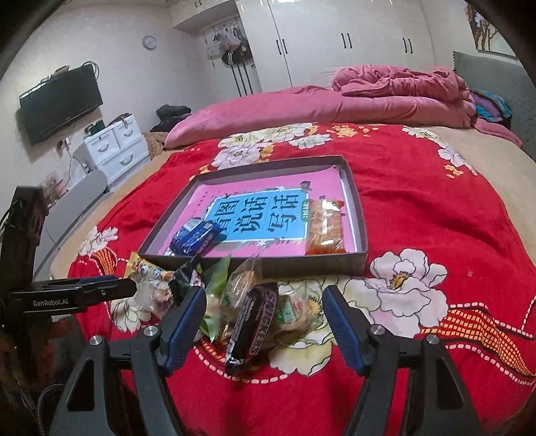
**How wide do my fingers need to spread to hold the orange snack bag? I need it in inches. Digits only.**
1.5

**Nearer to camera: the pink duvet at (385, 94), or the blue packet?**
blue packet

